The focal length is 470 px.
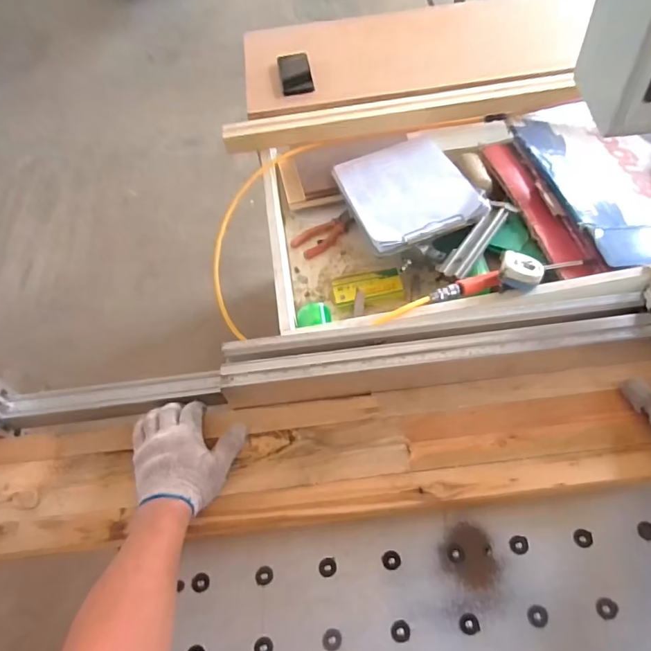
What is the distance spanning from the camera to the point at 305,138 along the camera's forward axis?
1051 mm

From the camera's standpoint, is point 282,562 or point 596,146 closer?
point 282,562

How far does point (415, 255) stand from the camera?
2.716 ft

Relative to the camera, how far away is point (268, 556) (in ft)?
1.768

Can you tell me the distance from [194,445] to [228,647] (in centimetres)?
23.0

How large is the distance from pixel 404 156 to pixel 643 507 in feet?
2.510

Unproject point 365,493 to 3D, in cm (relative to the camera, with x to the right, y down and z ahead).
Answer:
(5.0, 20.6, 54.7)

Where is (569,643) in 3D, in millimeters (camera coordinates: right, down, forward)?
(261, 339, 446)

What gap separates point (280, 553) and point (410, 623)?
0.170m

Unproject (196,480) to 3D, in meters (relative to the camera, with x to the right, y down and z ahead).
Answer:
(-0.146, 0.179, 0.528)

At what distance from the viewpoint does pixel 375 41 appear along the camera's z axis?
124.1cm

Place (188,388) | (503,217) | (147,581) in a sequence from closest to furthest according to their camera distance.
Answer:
(147,581) → (188,388) → (503,217)

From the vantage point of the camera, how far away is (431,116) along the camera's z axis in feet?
3.423

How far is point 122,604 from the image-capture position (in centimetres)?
37.6

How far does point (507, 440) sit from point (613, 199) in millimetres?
591

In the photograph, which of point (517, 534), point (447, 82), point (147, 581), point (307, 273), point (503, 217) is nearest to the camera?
point (147, 581)

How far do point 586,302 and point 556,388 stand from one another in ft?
0.385

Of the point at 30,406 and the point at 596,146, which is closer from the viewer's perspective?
the point at 30,406

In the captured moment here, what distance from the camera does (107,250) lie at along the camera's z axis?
7.359ft

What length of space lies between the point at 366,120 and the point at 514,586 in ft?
3.084

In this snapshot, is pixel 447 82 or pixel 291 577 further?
pixel 447 82

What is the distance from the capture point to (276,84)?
1165 mm

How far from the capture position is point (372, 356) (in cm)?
59.8
